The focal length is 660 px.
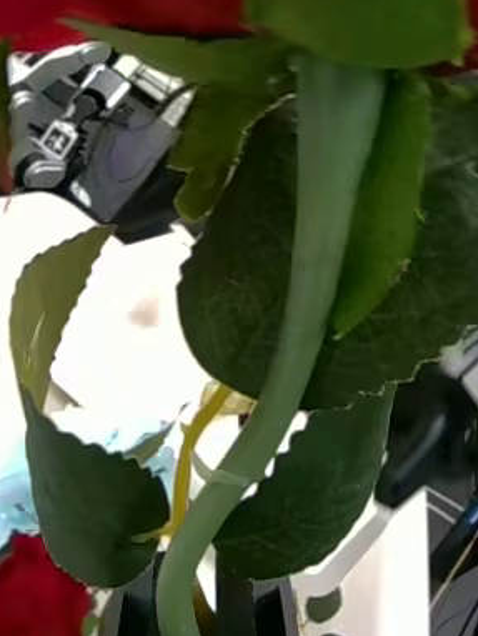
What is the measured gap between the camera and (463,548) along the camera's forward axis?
109.0 centimetres

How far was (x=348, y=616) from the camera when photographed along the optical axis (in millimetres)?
645

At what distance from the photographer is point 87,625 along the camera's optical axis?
416 mm

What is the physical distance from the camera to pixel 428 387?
332mm

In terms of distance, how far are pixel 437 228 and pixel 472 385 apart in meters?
0.26

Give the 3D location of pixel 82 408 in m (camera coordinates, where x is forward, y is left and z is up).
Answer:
(0.618, 0.147, -0.084)

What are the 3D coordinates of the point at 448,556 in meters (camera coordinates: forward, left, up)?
(1.097, -0.332, -0.377)

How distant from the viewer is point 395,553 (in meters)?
0.78

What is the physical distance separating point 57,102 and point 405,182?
2201 millimetres

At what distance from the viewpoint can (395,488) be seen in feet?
1.08

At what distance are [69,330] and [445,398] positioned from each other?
49.6 cm

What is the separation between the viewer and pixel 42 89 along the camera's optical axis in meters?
2.02

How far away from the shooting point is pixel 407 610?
70.9 centimetres

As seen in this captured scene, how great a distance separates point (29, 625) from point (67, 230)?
2.171ft

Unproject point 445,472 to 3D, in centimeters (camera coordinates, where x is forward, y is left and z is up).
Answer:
(33.9, -10.2, -7.6)

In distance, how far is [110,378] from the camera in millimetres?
708
